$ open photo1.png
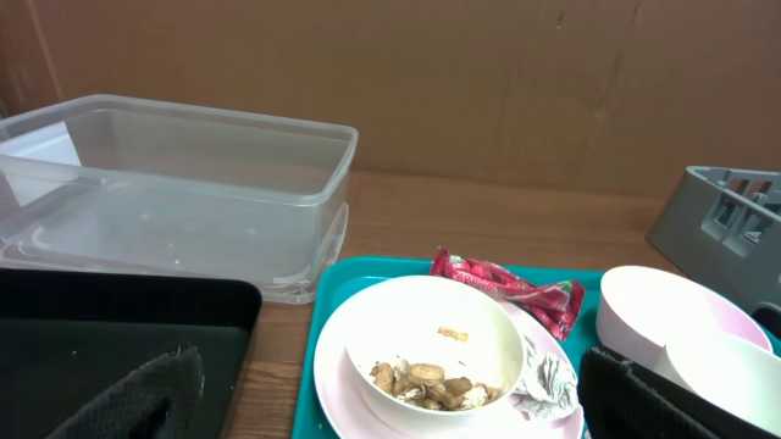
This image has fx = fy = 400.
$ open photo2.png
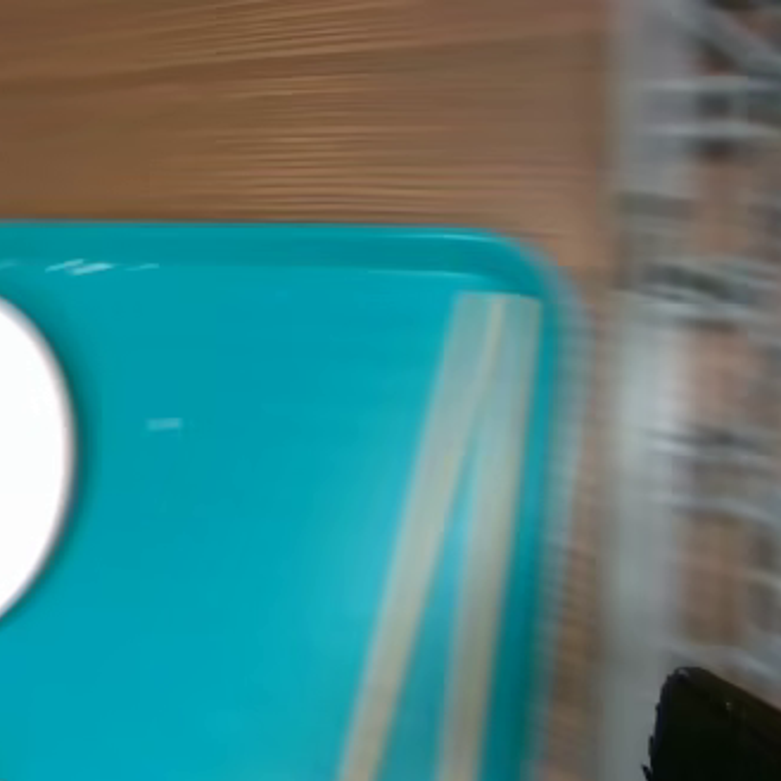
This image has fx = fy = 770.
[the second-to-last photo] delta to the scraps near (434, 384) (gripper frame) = 2.7cm right; 13.2cm down; 10.9cm forward
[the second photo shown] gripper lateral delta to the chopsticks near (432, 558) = 5.9cm right
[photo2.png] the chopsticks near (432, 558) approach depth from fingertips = 19.4cm
